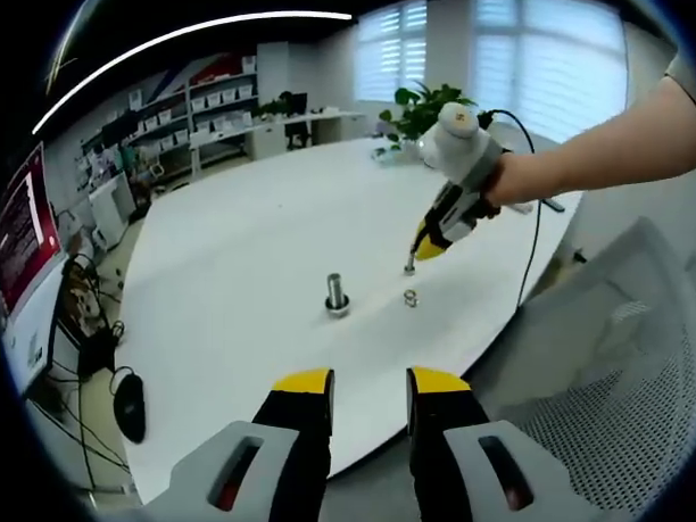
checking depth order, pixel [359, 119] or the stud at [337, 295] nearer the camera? the stud at [337, 295]
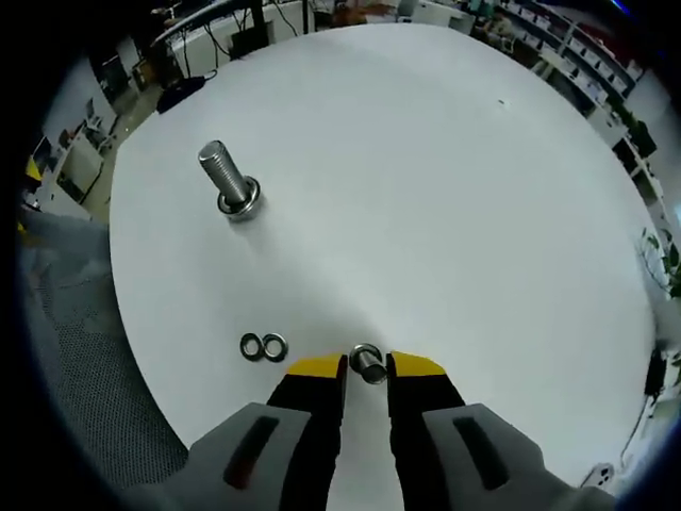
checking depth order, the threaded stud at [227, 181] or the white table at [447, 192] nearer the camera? the threaded stud
